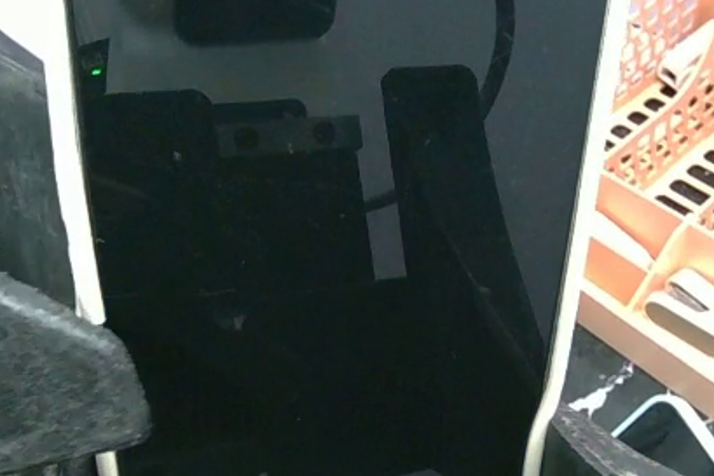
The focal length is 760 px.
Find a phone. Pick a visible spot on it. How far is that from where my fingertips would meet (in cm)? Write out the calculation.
Where the fingertips would meet: at (331, 413), depth ~ 14.9 cm
Phone: at (336, 150), depth ~ 10.3 cm
Forward = object depth - fingertip depth = 10.3 - 14.9 = -4.6 cm
Right of the fingertips ~ 0.3 cm
Down from the fingertips ~ -4.1 cm
Distance = sqrt(forward**2 + right**2 + down**2) = sqrt((-4.6)**2 + 0.3**2 + (-4.1)**2) = 6.2 cm
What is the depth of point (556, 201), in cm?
11.0
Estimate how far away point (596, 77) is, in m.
0.103
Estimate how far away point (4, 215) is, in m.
0.135
